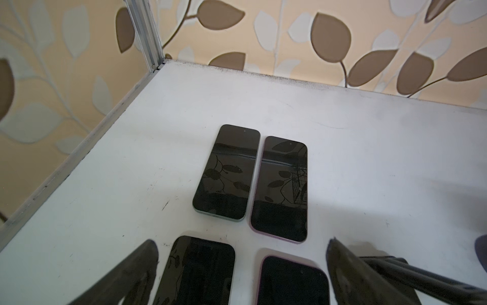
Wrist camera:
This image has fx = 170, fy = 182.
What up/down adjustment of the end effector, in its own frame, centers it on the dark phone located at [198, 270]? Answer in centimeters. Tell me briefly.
You'd move 9.5 centimetres down.
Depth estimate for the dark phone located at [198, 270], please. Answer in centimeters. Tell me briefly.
Roughly 17.7 centimetres from the viewpoint.
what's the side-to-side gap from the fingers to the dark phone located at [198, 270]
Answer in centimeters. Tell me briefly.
Something like 4.6 centimetres left.
